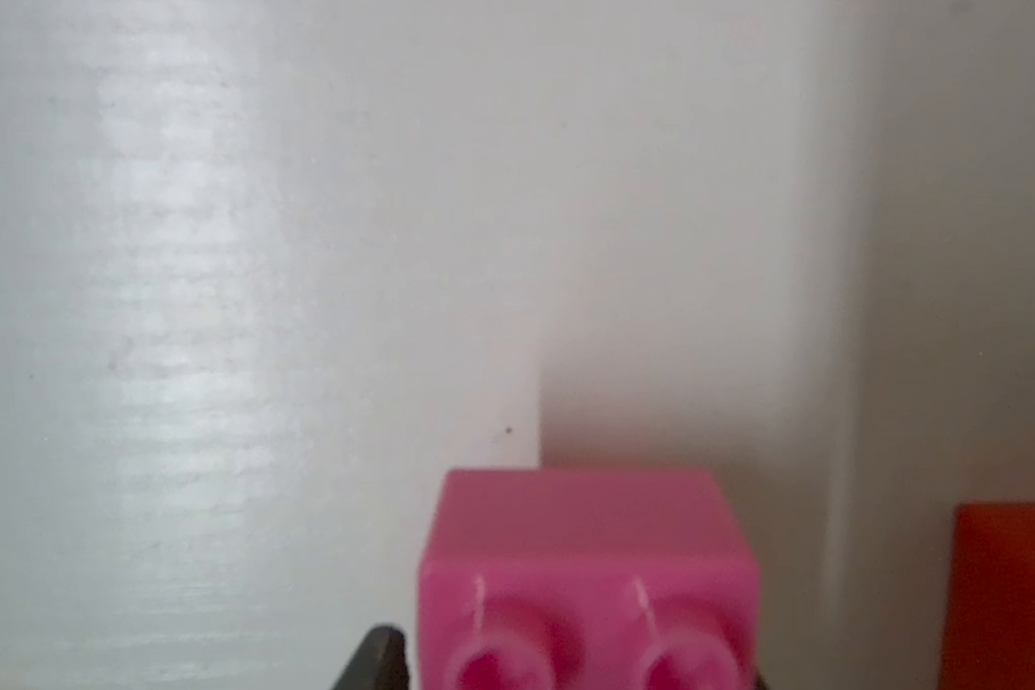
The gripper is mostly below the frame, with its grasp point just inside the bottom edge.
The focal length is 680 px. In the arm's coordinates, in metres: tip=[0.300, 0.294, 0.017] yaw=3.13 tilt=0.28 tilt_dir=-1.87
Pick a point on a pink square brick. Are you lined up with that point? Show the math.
Pink square brick: at (586, 574)
Spot straight below the gripper: (547, 680)
Gap right in the image: about 0.002 m
Gap up in the image: about 0.031 m
Image right, in the arm's axes = (cos(yaw), sin(yaw)) = (cos(3.13), sin(3.13)) = (-1.000, 0.012)
Image up, in the arm's axes = (-sin(yaw), cos(yaw)) = (-0.012, -1.000)
Move = gap right * image right + gap up * image up = 0.002 * (-1.000, 0.012) + 0.031 * (-0.012, -1.000) = (-0.002, -0.031) m
New position = tip + move = (0.300, 0.294) + (-0.002, -0.031) = (0.298, 0.263) m
Length of the move = sqrt((-0.002)^2 + (-0.031)^2) = 0.031 m
Lined up (within 0.02 m)? 0.031 >= 0.02, so no
